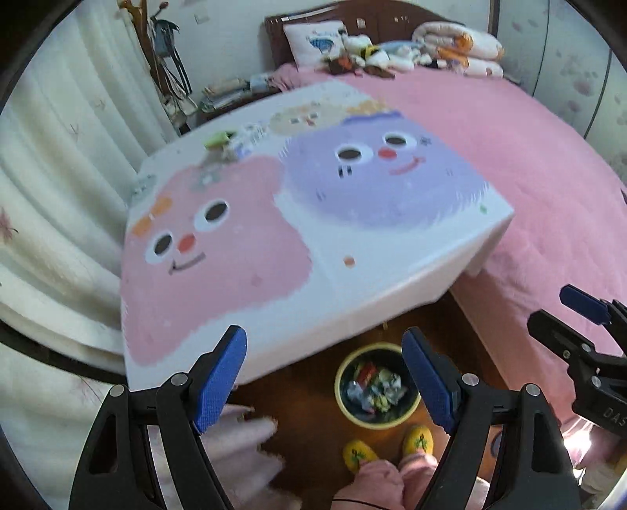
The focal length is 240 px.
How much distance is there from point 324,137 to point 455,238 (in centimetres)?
36.9

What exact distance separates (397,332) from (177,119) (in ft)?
5.545

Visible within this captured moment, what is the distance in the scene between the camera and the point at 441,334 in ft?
2.734

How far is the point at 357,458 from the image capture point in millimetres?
659

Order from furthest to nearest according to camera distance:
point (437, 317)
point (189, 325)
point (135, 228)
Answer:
point (437, 317) > point (135, 228) > point (189, 325)

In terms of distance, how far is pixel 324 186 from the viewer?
428 mm

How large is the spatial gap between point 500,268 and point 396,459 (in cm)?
77.7

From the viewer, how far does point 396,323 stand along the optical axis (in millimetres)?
892

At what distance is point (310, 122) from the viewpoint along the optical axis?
0.552 meters

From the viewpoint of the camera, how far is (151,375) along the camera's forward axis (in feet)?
1.014

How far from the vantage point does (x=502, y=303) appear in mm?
418

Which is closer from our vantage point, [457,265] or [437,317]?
[457,265]

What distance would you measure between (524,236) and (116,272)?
989mm

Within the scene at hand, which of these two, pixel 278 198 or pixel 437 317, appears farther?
pixel 437 317

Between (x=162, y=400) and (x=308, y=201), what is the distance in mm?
392

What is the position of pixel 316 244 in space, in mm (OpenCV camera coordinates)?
(-3, -37, 373)

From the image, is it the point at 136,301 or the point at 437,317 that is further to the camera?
the point at 437,317

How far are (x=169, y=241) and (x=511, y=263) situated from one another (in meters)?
0.730

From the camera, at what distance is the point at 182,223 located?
1.453 ft

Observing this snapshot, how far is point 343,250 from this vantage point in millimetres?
362

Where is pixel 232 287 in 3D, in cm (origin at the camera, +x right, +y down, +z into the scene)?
(-13.2, 3.0, 35.8)

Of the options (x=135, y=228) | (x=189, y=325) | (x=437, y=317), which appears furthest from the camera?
(x=437, y=317)

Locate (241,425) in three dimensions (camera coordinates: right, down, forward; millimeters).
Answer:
(-273, 561, 696)
